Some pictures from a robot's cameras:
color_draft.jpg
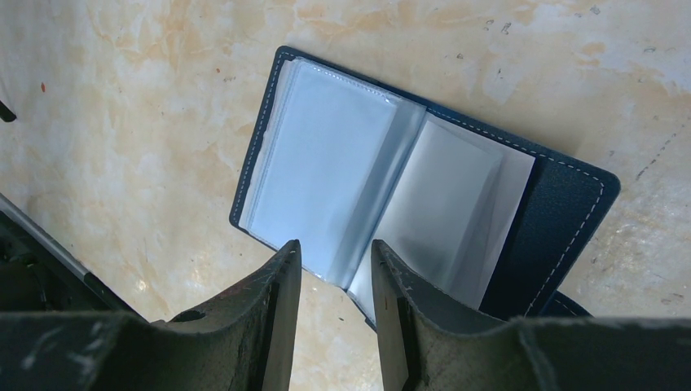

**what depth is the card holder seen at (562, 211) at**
5.1 inches

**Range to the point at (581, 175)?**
5.0 inches

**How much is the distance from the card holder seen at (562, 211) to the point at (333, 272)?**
4.1 inches

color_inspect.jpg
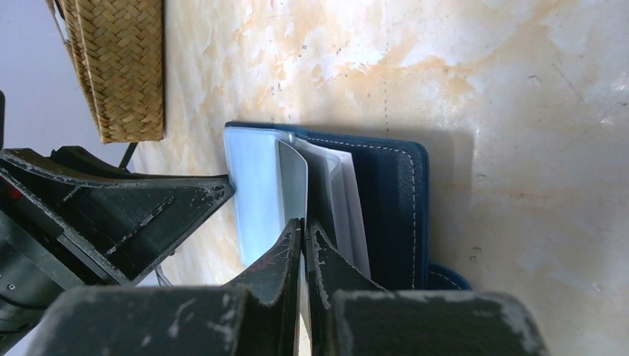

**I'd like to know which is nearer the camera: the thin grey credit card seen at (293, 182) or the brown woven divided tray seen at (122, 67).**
The thin grey credit card

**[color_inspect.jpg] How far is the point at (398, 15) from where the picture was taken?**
4.0 inches

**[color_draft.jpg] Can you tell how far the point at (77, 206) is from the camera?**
11.6 inches

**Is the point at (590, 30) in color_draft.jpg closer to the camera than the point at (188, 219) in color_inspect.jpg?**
Yep

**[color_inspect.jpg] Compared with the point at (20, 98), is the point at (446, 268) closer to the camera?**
Yep

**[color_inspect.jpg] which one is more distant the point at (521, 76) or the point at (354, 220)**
The point at (354, 220)

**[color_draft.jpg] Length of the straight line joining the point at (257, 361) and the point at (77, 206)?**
12.1 inches

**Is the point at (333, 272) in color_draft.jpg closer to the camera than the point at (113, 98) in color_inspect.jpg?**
Yep

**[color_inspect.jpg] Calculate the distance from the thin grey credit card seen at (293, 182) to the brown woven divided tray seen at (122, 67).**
8.6 inches

